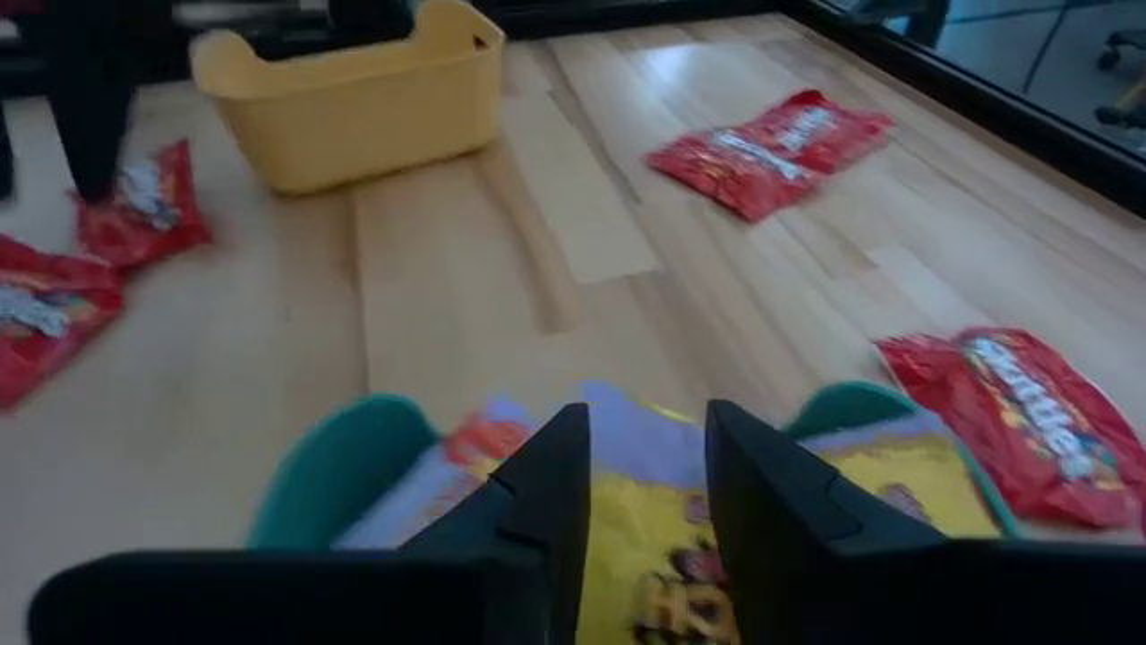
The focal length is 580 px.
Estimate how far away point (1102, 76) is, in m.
2.436
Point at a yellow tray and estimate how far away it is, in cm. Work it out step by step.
Position in the image: (348, 115)
Opposite edges: (222, 117), (501, 77)
Apparent size = √((501 - 222)² + (117 - 77)²) = 282 px
Physical size ≈ 13.8 cm
Depth = focal length · physical size / apparent size = 580 · 13.8 / 282 = 28.4 cm
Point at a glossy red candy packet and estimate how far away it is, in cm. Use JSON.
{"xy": [1044, 430], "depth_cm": 19.1}
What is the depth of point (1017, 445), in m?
0.189
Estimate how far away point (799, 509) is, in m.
0.065
